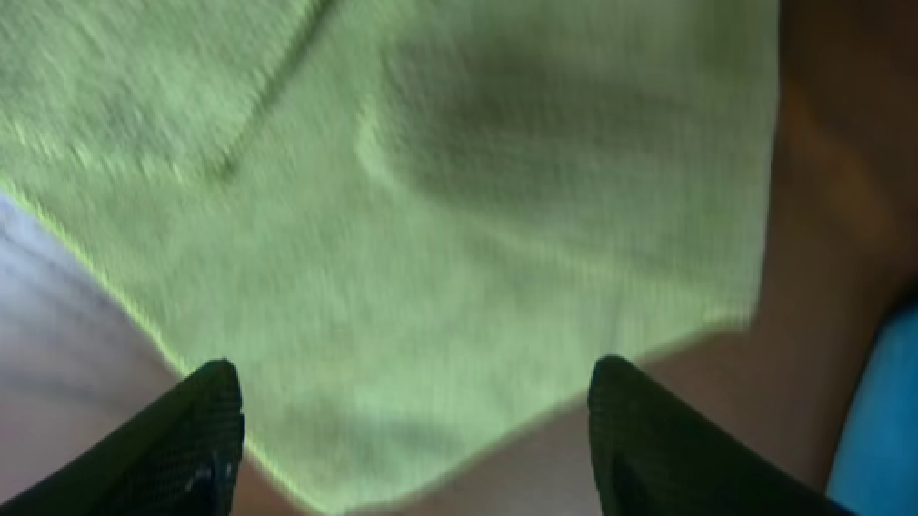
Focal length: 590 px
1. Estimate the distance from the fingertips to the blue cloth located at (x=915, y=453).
20.9 cm.
